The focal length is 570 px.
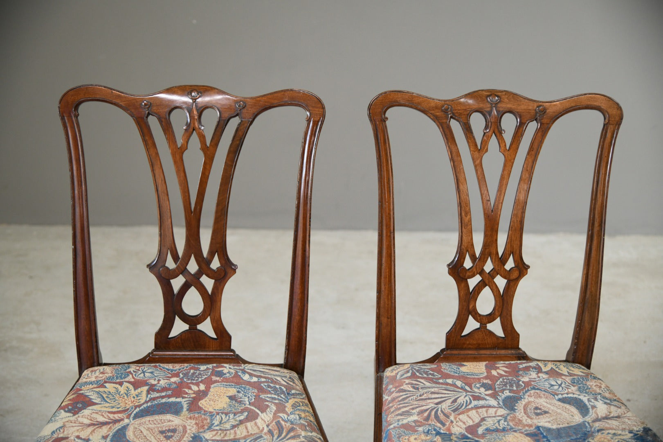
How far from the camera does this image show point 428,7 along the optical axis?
3.57 metres

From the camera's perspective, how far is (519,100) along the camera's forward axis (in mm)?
999

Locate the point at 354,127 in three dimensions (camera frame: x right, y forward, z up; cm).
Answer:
(15, 370, 61)

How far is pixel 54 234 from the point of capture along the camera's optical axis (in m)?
3.53

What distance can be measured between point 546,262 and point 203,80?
2349 mm

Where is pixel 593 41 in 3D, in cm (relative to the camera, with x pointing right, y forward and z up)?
(166, 363, 114)

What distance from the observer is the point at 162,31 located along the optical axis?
3547 millimetres

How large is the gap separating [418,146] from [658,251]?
1604 mm

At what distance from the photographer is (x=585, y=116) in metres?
3.71

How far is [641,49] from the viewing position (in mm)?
3625

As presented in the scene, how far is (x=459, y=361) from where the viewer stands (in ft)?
3.33

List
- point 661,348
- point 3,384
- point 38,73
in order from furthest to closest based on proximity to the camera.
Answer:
point 38,73, point 661,348, point 3,384

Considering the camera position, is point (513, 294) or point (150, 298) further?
point (150, 298)

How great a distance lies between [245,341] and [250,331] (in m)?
0.08

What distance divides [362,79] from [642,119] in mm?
1820

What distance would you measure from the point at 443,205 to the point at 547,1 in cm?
142

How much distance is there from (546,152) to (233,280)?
2223 millimetres

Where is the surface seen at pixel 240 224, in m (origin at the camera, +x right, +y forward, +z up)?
(-0.61, 3.85, -0.02)

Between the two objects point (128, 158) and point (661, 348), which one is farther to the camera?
point (128, 158)

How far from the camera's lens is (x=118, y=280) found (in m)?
2.70

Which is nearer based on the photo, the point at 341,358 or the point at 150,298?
the point at 341,358

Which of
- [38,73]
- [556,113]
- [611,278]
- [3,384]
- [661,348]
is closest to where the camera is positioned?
[556,113]

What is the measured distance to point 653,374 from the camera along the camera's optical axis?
6.41ft
